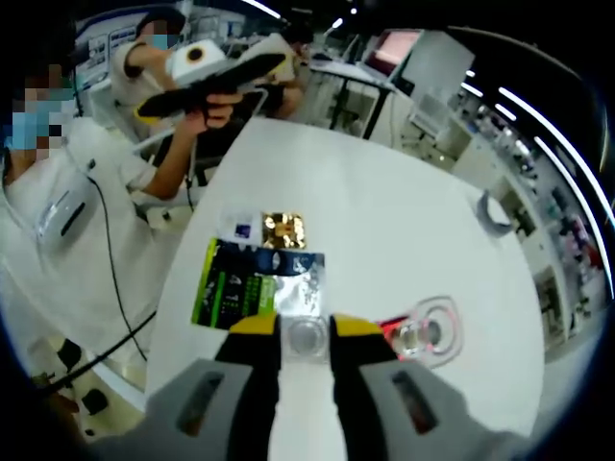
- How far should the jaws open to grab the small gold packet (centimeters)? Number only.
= 6.0
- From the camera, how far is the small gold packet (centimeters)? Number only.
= 29.0
